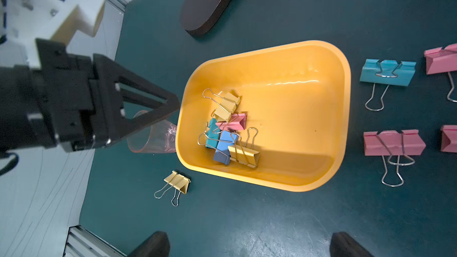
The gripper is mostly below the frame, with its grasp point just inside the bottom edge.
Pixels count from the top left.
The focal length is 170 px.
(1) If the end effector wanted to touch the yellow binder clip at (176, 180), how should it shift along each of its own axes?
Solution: 14.4 centimeters left; 12.5 centimeters down; 21.7 centimeters forward.
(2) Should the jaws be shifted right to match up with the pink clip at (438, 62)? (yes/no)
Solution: Yes.
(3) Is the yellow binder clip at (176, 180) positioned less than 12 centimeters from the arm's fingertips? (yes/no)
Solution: No.
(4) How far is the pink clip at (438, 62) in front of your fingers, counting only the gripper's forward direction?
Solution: 14.5 centimeters.
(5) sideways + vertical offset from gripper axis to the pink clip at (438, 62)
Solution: 21.1 centimeters right; 8.1 centimeters up.
